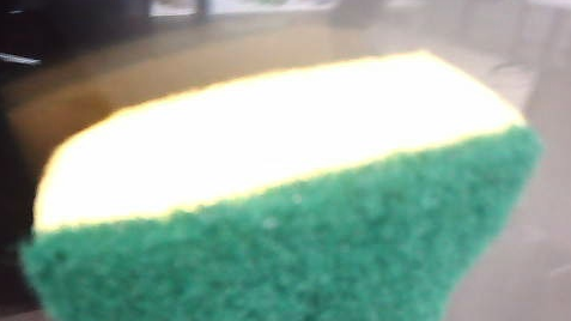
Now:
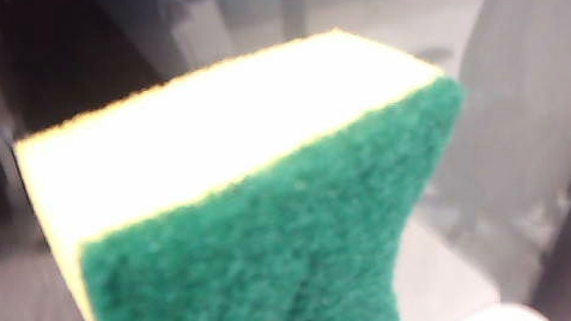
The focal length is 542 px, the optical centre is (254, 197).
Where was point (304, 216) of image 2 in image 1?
moved
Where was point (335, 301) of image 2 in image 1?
moved
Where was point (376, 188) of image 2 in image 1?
moved
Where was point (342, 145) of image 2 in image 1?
moved
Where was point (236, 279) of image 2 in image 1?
moved
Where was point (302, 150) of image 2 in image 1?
moved
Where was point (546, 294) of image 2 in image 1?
out of view
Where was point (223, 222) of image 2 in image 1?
moved
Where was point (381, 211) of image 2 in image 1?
moved
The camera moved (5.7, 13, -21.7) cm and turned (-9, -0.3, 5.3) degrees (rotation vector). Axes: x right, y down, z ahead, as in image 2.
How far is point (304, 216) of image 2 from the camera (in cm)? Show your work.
In image 1: it moved, so can't triangulate
Depth by eye ~ 8.5 cm
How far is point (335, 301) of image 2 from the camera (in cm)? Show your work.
In image 1: it moved, so can't triangulate
Depth by eye ~ 9.8 cm
